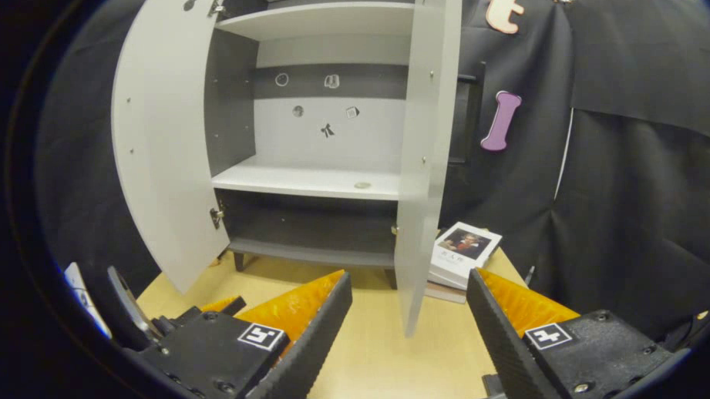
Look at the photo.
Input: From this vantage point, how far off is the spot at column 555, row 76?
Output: 67.2 cm
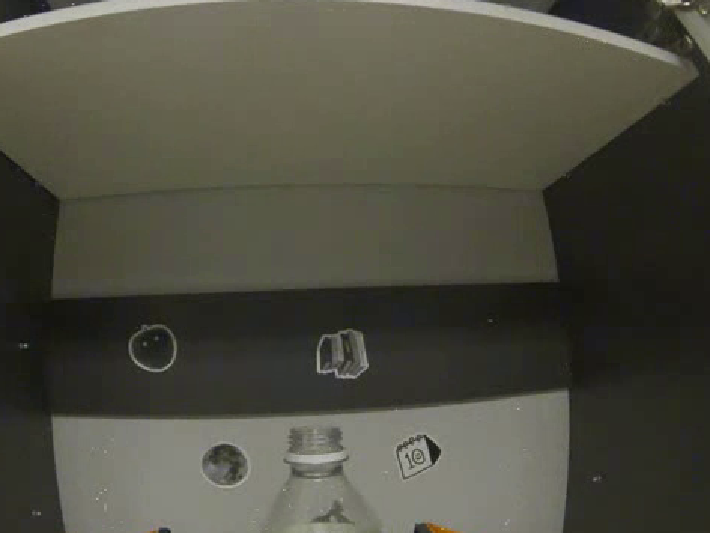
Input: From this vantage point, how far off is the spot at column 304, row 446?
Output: 19.5 cm
